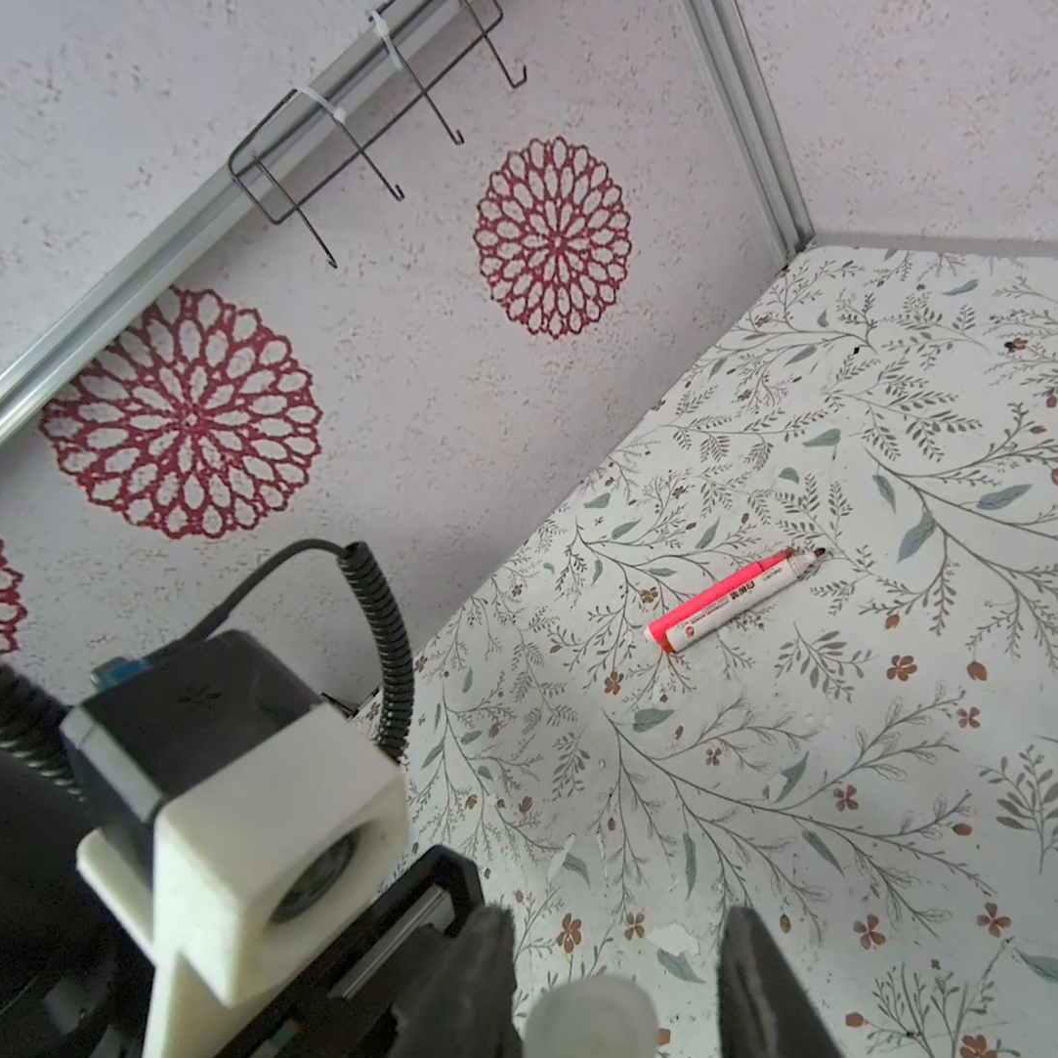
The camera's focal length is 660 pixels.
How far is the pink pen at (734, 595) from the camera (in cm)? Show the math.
Physical size ≈ 12.6 cm
Edges: (655, 642), (810, 551)
Size in the image = √((810 − 655)² + (642 − 551)²) = 180 px
Depth = focal length × physical size / size in the image = 660 × 12.6 / 180 = 46.2 cm
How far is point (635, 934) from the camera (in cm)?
37.8
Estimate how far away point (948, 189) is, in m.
0.583
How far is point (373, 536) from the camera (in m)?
0.687
